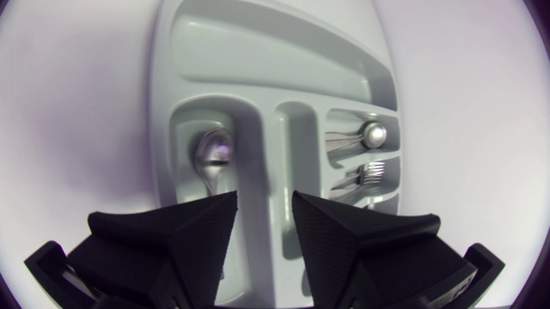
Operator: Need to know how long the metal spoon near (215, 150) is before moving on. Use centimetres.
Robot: Best guess, 3.9 cm.
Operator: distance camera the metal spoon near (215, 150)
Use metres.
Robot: The metal spoon near (215, 150) sits about 0.132 m away.
